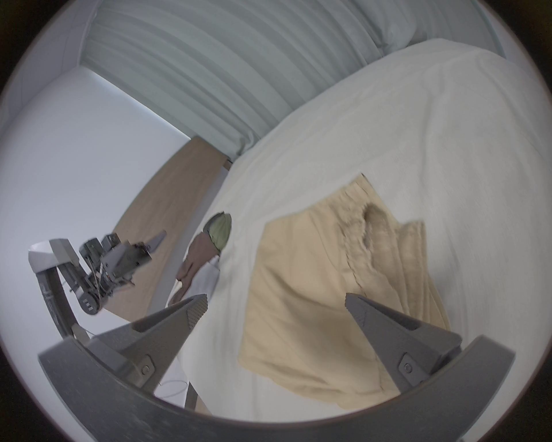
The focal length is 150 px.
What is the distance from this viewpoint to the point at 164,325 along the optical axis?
1.85 inches

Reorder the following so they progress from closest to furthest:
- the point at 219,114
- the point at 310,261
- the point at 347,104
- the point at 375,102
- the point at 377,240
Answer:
the point at 377,240
the point at 310,261
the point at 375,102
the point at 347,104
the point at 219,114

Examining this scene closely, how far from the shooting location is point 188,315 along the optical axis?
0.223 ft

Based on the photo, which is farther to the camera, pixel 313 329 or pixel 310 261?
pixel 310 261

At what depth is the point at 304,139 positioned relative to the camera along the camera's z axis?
0.486 m

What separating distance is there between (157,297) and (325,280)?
3.291ft

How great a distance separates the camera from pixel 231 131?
1.147 meters

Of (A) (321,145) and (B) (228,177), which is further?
(B) (228,177)

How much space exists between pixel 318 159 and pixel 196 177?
108.6 centimetres

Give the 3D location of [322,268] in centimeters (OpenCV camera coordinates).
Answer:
(5.8, 5.8, 17.4)

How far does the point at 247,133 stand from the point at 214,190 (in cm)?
56.7

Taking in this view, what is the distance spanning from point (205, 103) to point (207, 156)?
1.525 ft

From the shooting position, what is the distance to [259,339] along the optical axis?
0.161 m

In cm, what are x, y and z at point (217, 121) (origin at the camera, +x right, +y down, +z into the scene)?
(-49.3, -84.5, 107.6)

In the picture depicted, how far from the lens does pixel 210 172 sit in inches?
47.48

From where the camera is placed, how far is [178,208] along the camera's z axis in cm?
94.5

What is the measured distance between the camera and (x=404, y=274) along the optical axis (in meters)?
0.114

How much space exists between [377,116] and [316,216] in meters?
0.299

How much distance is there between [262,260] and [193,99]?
4.630 feet

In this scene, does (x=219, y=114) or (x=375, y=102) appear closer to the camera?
(x=375, y=102)

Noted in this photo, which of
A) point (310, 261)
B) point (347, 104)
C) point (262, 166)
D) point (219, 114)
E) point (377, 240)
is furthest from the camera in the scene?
point (219, 114)

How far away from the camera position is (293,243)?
230 millimetres

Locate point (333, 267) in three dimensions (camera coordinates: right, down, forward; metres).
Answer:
(0.071, 0.055, 0.168)
